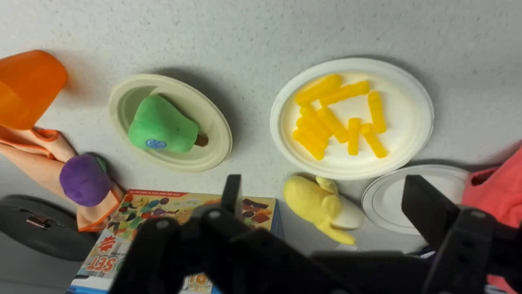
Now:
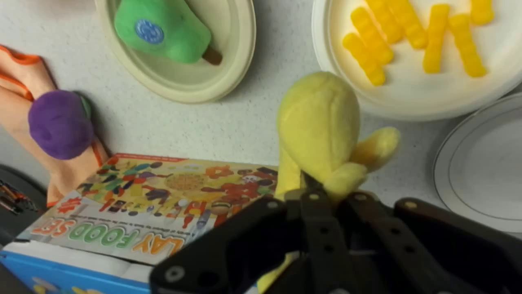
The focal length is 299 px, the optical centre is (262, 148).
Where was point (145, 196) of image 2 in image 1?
hidden
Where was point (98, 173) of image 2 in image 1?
[120, 211]
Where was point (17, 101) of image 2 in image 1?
[43, 162]
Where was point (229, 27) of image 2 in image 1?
[211, 121]
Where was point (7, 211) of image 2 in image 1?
[38, 228]
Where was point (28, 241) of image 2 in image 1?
[87, 276]
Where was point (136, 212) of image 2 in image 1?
hidden
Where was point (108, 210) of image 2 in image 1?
hidden
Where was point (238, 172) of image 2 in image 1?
hidden
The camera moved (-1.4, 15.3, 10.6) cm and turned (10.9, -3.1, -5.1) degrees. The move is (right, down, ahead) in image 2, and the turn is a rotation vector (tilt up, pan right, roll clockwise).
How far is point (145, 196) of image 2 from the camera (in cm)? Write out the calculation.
In image 1: hidden, so can't triangulate
Depth ≈ 34.0 cm
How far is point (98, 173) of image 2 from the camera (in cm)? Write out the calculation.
In image 1: (120, 211)
Lens distortion: small
Without the rotation = (120, 211) rotated by (-10.9, 3.1, 5.1) degrees = (124, 258)
Disparity in y = 258 − 173 = 85 px
Pixels from centre = 258 − 148 = 110 px
Depth = (focal length × move down − pixels from centre × move ahead) ÷ disparity = (299 × 15.3 − 110 × 10.6) ÷ 85 = (4574.7 − 1166) ÷ 85 = 3408.7 ÷ 85 = 40.1 cm
